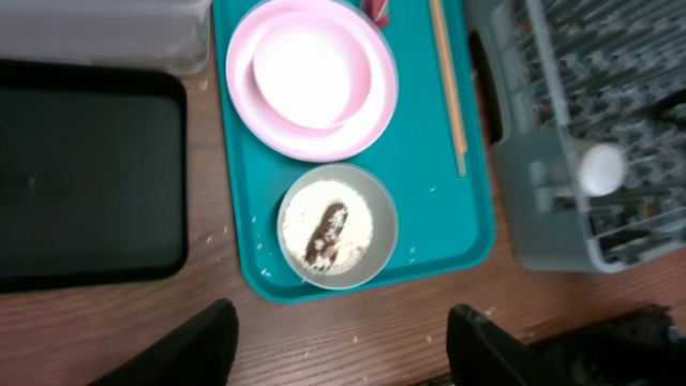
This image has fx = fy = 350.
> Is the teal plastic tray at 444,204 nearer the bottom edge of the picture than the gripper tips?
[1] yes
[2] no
[2]
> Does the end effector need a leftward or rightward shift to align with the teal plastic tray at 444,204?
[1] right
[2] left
[1]
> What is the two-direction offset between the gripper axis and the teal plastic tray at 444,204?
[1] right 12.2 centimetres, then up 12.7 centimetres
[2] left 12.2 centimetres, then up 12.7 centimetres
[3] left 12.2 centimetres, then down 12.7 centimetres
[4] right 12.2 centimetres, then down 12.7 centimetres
[4]
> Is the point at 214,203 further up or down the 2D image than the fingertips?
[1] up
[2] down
[1]
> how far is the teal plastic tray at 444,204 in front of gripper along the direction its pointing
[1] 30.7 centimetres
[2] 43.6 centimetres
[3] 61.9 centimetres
[1]
